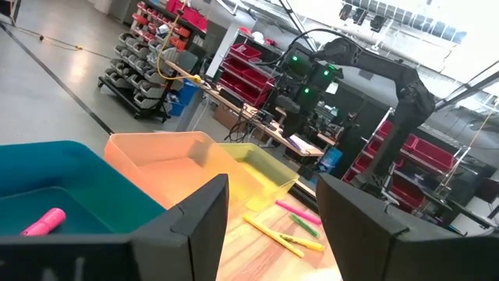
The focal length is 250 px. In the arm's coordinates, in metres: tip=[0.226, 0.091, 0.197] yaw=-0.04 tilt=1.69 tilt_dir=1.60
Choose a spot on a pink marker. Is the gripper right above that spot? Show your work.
Pink marker: pixel (52, 218)
Going straight down, the gripper lands: below the picture
Offset right in the picture ≈ -0.141 m
Offset up in the picture ≈ 0.138 m
Picture right, in the arm's axes = (cos(yaw), sin(yaw)) = (cos(-0.04), sin(-0.04)) = (0.999, -0.040)
Picture up, in the arm's axes = (-sin(yaw), cos(yaw)) = (0.040, 0.999)
Move = offset right × picture right + offset up × picture up = -0.141 × (0.999, -0.040) + 0.138 × (0.040, 0.999) = (-0.135, 0.144) m
New position = tip + move = (0.226, 0.091) + (-0.135, 0.144) = (0.091, 0.235) m
Distance to move = √((-0.135)² + 0.144²) = 0.197 m
Lined up (within 0.02 m)? 0.197 ≥ 0.02, so no
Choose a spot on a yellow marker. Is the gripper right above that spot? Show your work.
Yellow marker: pixel (270, 233)
Going straight down, the gripper lands: below the picture
Offset right in the picture ≈ 0.147 m
Offset up in the picture ≈ 0.343 m
Picture right, in the arm's axes = (cos(yaw), sin(yaw)) = (cos(-0.04), sin(-0.04)) = (0.999, -0.040)
Picture up, in the arm's axes = (-sin(yaw), cos(yaw)) = (0.040, 0.999)
Move = offset right × picture right + offset up × picture up = 0.147 × (0.999, -0.040) + 0.343 × (0.040, 0.999) = (0.161, 0.337) m
New position = tip + move = (0.226, 0.091) + (0.161, 0.337) = (0.387, 0.428) m
Distance to move = √(0.161² + 0.337²) = 0.373 m
Lined up (within 0.02 m)? 0.373 ≥ 0.02, so no
